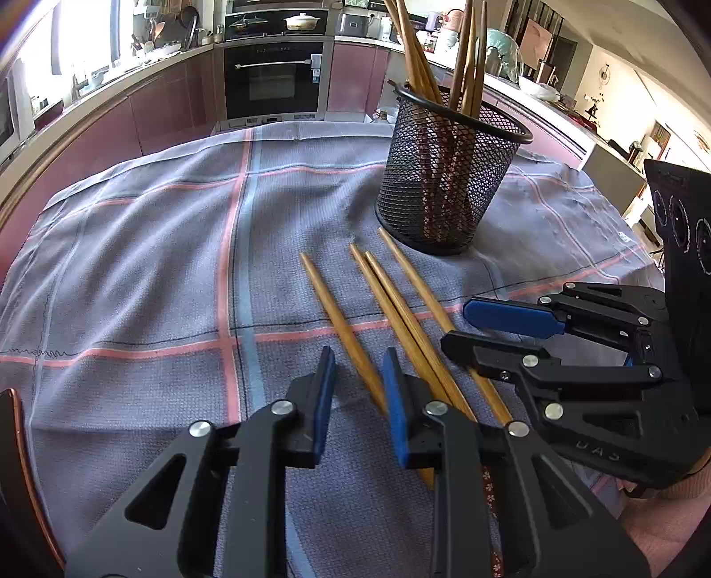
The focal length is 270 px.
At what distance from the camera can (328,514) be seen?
3.28 inches

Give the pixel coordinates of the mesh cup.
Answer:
(449, 178)

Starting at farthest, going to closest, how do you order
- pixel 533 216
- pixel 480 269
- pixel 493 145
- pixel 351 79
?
pixel 351 79 > pixel 533 216 > pixel 480 269 > pixel 493 145

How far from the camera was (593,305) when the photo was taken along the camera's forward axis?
106 mm

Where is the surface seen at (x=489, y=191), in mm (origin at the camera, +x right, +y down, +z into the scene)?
(80, -59, 146)

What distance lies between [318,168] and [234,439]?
21.1 cm

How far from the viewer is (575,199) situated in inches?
11.87

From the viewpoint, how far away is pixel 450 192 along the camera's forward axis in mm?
145

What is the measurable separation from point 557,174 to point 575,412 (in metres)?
0.421

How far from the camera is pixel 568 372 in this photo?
0.079 metres

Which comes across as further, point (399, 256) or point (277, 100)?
point (277, 100)

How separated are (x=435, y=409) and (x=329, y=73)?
90.88 inches

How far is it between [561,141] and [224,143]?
0.820 meters

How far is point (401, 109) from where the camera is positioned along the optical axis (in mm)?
133

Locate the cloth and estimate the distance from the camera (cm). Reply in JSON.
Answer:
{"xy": [133, 267], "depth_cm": 13.2}

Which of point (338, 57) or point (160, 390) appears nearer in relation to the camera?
point (160, 390)

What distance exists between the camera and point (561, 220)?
0.249 meters

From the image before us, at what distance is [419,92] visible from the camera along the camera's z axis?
0.139m

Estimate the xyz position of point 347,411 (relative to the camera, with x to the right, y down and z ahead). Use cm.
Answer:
(-0.5, 5.5, 11.3)
